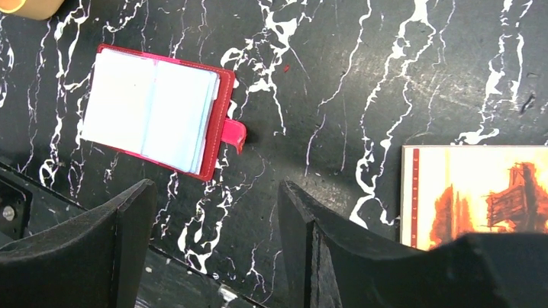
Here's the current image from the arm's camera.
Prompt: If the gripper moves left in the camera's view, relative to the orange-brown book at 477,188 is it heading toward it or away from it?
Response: away from it

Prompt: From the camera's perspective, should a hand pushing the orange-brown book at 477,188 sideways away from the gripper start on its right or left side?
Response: left

